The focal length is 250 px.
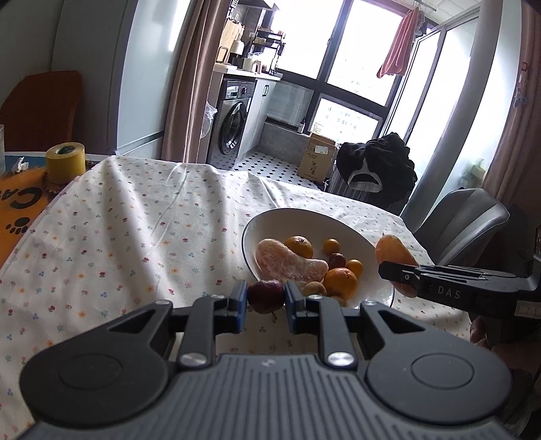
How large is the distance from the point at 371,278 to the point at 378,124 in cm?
271.2

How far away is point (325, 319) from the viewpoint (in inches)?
3.22

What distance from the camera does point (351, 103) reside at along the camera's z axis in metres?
2.451

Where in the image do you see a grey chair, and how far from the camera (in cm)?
(466, 220), 92.6 cm

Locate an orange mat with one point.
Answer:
(17, 210)

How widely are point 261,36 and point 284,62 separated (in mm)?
412

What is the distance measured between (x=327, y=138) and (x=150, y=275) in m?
2.593

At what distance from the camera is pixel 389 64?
5.309 feet

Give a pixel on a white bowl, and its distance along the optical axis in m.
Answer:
(304,223), 0.380 m

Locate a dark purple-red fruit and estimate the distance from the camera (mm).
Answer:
(265, 294), 128 mm

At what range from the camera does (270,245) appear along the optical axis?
0.981 feet

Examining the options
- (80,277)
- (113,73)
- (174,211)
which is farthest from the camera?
(113,73)

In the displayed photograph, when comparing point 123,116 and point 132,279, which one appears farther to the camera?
point 123,116

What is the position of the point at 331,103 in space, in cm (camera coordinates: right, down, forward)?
(74.0, -139.1, 255.4)

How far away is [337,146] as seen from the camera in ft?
8.241

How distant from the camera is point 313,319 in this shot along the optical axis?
9.4 centimetres

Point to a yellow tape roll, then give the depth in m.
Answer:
(66, 162), 0.319 m

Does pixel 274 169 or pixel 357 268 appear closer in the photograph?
pixel 357 268

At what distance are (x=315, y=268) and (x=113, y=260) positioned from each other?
0.799 feet

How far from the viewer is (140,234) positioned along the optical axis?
11.17 inches

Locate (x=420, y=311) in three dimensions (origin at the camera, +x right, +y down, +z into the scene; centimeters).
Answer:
(23.9, 13.3, 32.1)

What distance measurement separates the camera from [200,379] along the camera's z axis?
51mm
